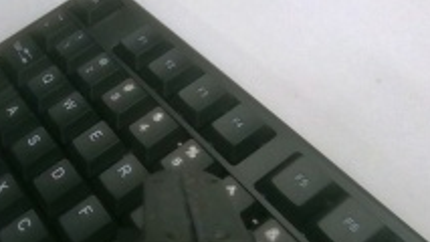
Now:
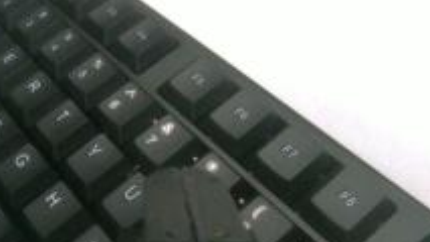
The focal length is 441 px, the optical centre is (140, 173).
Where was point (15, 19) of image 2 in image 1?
[98, 89]
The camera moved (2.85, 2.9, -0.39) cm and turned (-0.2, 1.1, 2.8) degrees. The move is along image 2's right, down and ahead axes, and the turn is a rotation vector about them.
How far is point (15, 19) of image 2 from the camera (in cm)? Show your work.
Same point in image 1: (98, 89)
Lens distortion: small
Corrected for the turn = (98, 89) rotated by (0.2, -1.1, -2.8) degrees = (85, 90)
Disparity in y = 90 − 19 = 71 px
Pixels from centre = 90 − 173 = -83 px
Depth = (focal length × move down − pixels from centre × move ahead) / disparity = (441 × 2.9 − (-83) × (-0.39)) / 71 = (1278.9 − 32.37) / 71 = 1246.53 / 71 = 17.6 cm
